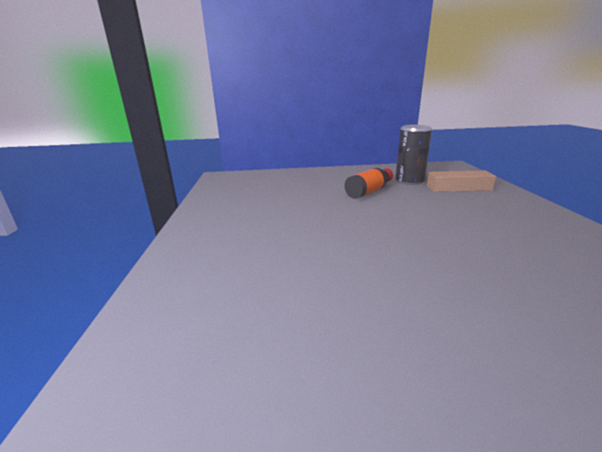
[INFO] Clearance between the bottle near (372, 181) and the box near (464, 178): 8 centimetres
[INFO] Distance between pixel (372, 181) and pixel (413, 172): 12 centimetres
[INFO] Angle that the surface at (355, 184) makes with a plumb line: 1 degree
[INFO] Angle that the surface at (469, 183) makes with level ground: 90 degrees
